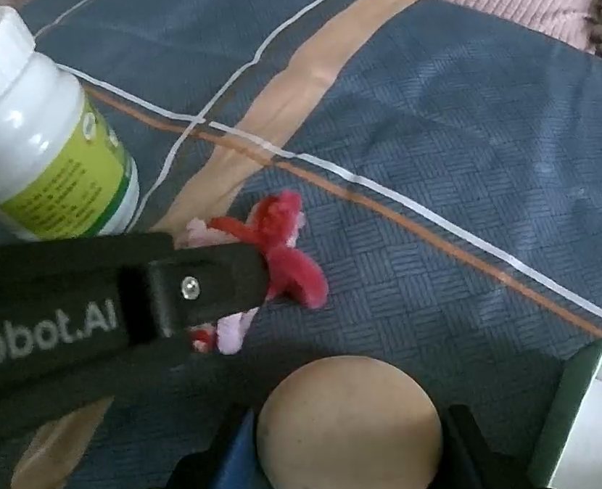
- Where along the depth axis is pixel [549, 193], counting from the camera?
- 14.3 cm.
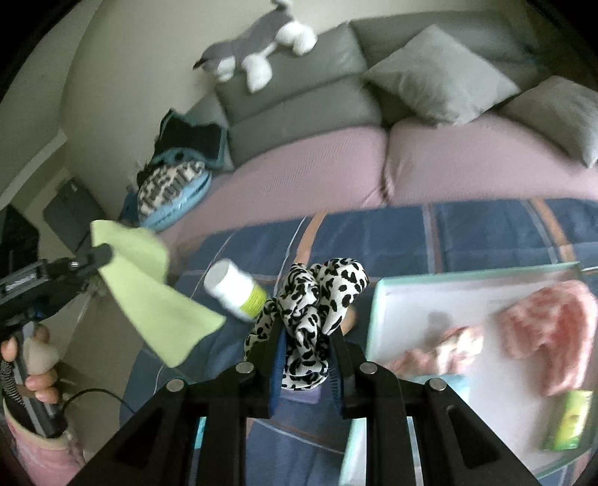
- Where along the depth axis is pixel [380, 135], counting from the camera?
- 67.8 cm.
